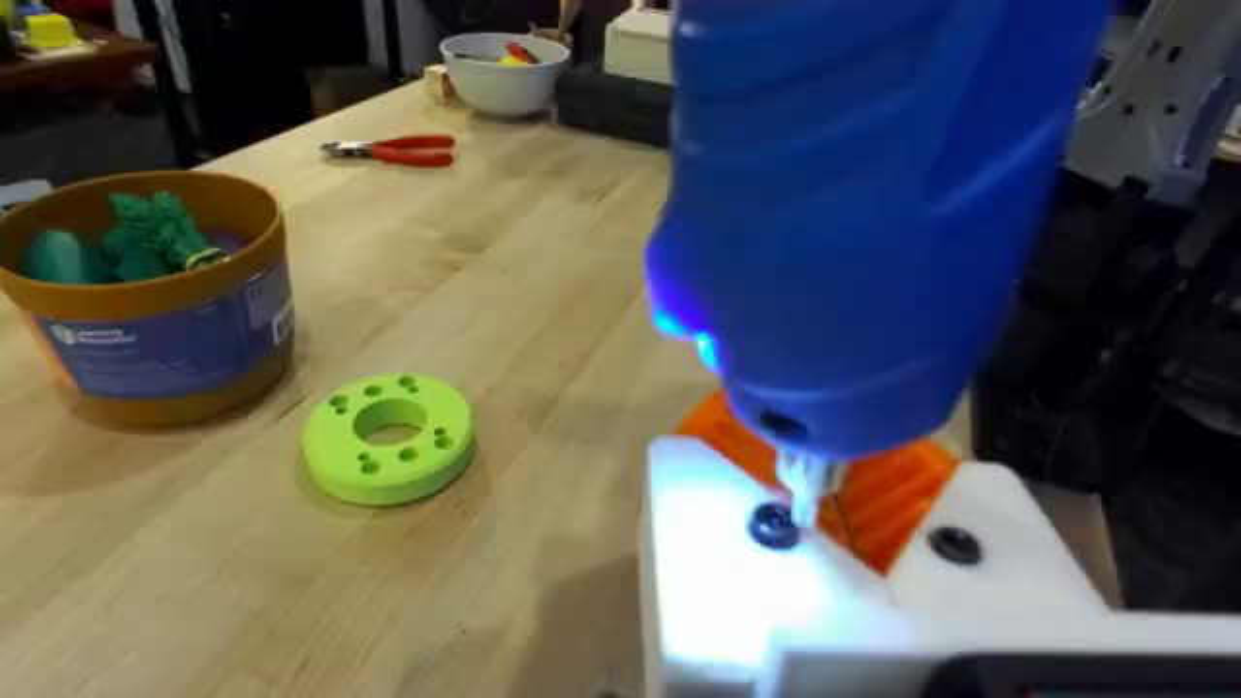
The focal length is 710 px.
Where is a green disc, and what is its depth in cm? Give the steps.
Location: (373, 474)
Endpoints: (303, 440), (472, 440)
Apparent size = 472 - 303 = 169 px
Actual size ≈ 8.6 cm
Depth = focal length · actual size / apparent size = 710 · 8.6 / 169 = 36.1 cm
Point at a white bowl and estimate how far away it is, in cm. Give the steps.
Location: (507, 90)
Endpoints: (448, 75), (557, 75)
Apparent size = 557 - 448 = 109 px
Actual size ≈ 12.4 cm
Depth = focal length · actual size / apparent size = 710 · 12.4 / 109 = 80.8 cm
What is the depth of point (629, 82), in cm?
80.3
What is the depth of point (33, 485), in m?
0.353
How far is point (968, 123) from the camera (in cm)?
6.6
